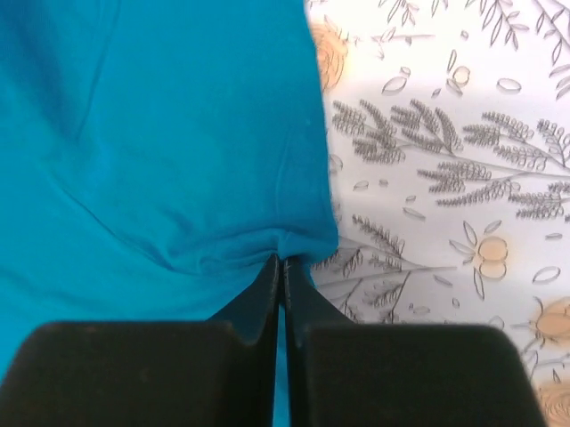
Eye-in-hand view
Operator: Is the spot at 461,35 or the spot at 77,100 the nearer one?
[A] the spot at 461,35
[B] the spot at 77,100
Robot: [A] the spot at 461,35
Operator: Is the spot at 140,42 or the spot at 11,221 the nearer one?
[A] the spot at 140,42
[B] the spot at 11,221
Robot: [A] the spot at 140,42
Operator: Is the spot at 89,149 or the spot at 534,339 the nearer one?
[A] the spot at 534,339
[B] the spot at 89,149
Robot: [A] the spot at 534,339
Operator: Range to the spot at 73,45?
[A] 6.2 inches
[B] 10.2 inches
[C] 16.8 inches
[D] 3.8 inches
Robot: [A] 6.2 inches
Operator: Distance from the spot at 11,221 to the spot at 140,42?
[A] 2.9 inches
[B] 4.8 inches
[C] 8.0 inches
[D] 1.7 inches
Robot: [B] 4.8 inches
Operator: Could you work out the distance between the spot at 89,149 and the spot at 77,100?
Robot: 0.9 inches
